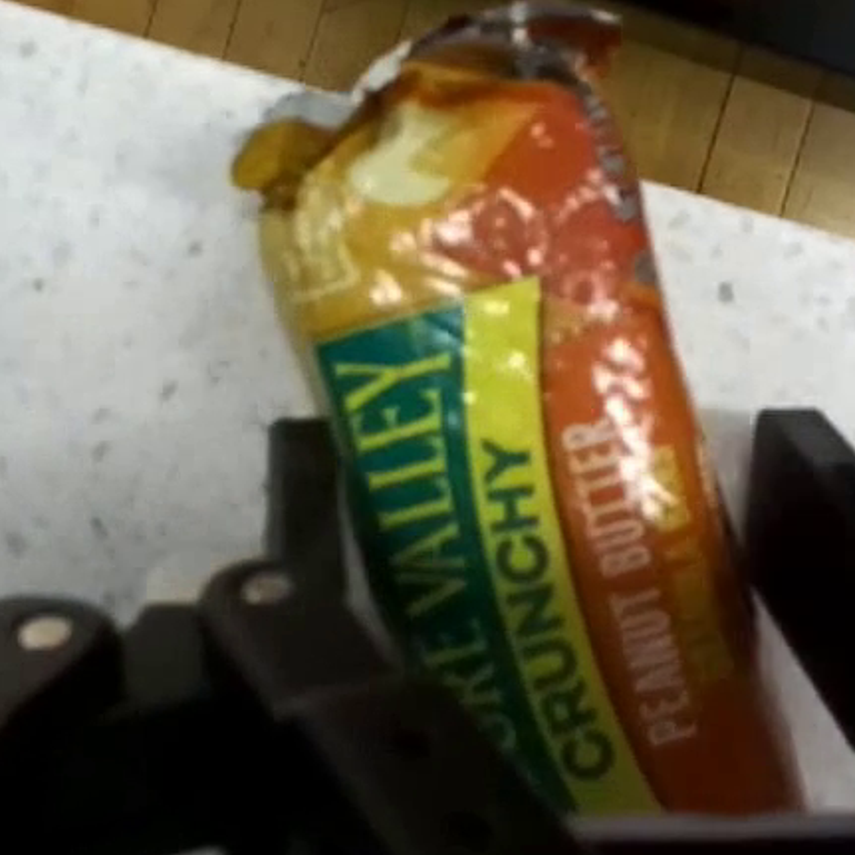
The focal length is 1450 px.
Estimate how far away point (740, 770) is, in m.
0.15
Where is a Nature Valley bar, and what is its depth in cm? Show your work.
Pixel: (534, 441)
Edges: (341, 480), (689, 398)
Span in pixels = √((689 − 341)² + (480 − 398)²) = 358 px
Real span ≈ 3.7 cm
Depth = focal length × real span ÷ span in pixels = 1450 × 3.7 ÷ 358 = 15.0 cm
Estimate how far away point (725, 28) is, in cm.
88.5
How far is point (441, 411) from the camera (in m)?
0.15
